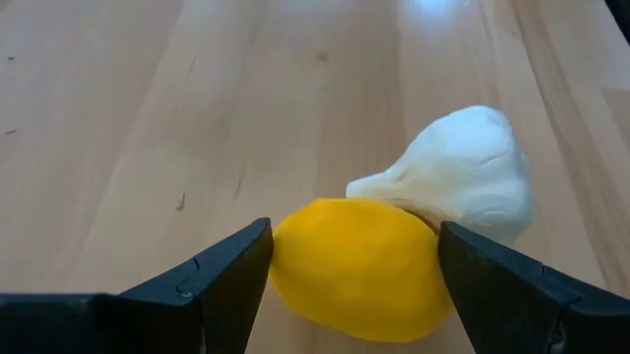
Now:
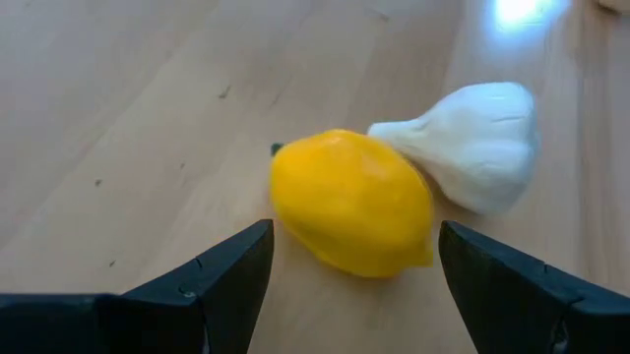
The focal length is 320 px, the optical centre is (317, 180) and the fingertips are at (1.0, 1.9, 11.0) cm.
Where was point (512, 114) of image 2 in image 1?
[494, 153]
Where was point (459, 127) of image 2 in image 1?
[444, 174]
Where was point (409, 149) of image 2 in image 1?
[396, 201]
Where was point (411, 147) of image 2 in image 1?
[398, 199]
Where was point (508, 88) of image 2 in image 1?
[478, 116]
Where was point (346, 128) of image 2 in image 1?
[322, 194]
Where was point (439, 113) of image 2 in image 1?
[416, 160]
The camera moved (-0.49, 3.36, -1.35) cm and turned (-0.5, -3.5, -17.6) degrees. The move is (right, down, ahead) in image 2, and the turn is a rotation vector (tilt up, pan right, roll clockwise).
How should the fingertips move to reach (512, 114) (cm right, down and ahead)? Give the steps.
Match in image 1: (494, 153)
Lens distortion: small
Corrected for the turn = (494, 153) rotated by (0.5, 3.5, 17.6) degrees = (521, 209)
Parallax in y = 209 - 114 = 95 px
Pixels from centre = 209 - 180 = 29 px
Depth = (focal length * move down - pixels from centre * move ahead) / parallax = (320 * 3.36 - 29 * (-1.35)) / 95 = (1075.2 - (-39.15)) / 95 = 1114.35 / 95 = 11.7 cm
Right of the camera = (x - centre x) * depth / focal length = (512 - 317) * 11.7 / 320 = 7.1 cm
Down from the camera = (y - centre y) * depth / focal length = (114 - 180) * 11.7 / 320 = -2.4 cm
From the fingertips = (right, down, depth) - fingertips = (7.1, -2.4, 11.7) - (1.0, 1.9, 11.0) = (6.1, -4.3, 0.7) cm
Between the fingers? no
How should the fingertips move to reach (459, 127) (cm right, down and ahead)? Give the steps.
Match in image 1: (444, 174)
Lens distortion: small
Corrected for the turn = (444, 174) rotated by (0.5, 3.5, 17.6) degrees = (463, 214)
Parallax in y = 214 - 127 = 87 px
Pixels from centre = 214 - 180 = 34 px
Depth = (focal length * move down - pixels from centre * move ahead) / parallax = (320 * 3.36 - 34 * (-1.35)) / 87 = (1075.2 - (-45.9)) / 87 = 1121.1 / 87 = 12.9 cm
Right of the camera = (x - centre x) * depth / focal length = (459 - 317) * 12.9 / 320 = 5.7 cm
Down from the camera = (y - centre y) * depth / focal length = (127 - 180) * 12.9 / 320 = -2.1 cm
From the fingertips = (right, down, depth) - fingertips = (5.7, -2.1, 12.9) - (1.0, 1.9, 11.0) = (4.7, -4.0, 1.9) cm
Between the fingers? no
